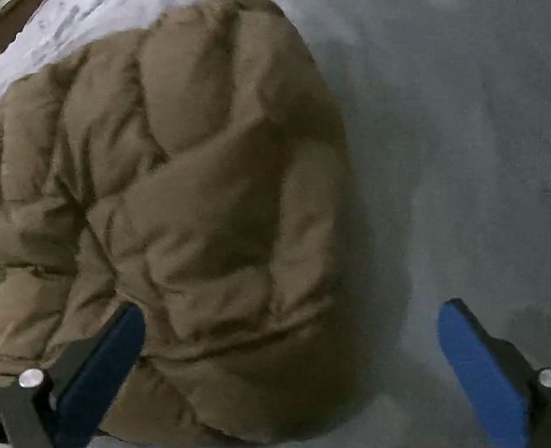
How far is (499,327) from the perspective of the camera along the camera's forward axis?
0.439ft

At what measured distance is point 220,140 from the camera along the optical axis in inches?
6.35

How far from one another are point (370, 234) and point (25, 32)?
1.322m

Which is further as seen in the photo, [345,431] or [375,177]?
[375,177]

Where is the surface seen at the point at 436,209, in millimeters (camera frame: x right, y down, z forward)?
(83, -7, 174)

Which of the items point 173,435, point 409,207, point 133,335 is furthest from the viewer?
point 409,207

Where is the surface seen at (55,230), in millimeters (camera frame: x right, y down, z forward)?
(-129, 6, 182)

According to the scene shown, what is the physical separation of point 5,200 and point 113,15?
505 millimetres

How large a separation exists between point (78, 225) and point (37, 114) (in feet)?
0.298

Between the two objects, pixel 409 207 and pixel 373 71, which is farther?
pixel 373 71

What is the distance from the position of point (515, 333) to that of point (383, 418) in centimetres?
6.9

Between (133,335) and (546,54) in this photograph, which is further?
(546,54)

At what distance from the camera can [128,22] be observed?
18.34 inches

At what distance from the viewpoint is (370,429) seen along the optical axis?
0.136m

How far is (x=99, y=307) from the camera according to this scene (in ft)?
0.496

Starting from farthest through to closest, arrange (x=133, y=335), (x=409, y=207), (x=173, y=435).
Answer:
(x=409, y=207), (x=173, y=435), (x=133, y=335)

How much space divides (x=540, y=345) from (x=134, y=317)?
16.2 cm

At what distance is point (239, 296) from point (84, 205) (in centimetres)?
10.8

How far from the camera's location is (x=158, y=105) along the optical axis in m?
0.175

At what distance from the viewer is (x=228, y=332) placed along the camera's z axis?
141 mm

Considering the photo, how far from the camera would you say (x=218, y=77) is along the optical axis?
173 mm

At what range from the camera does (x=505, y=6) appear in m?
0.219

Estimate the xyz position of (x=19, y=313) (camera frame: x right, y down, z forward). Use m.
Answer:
(-0.140, 0.052, 0.156)
